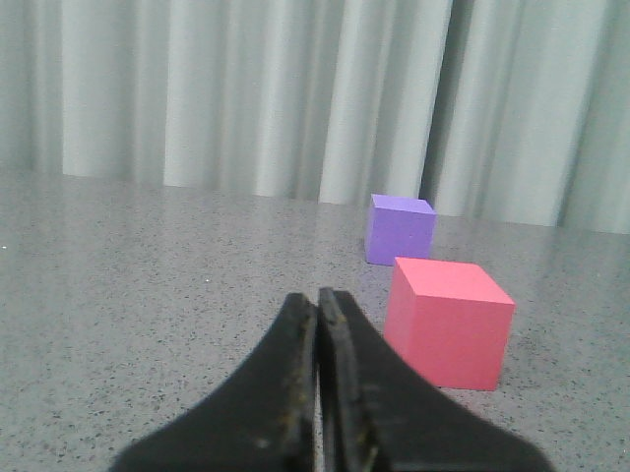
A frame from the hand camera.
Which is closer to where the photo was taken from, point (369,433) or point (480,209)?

Point (369,433).

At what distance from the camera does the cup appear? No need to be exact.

Cup not found.

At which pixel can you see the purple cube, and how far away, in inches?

(400,229), 19 in

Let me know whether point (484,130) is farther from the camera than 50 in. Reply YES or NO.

NO.

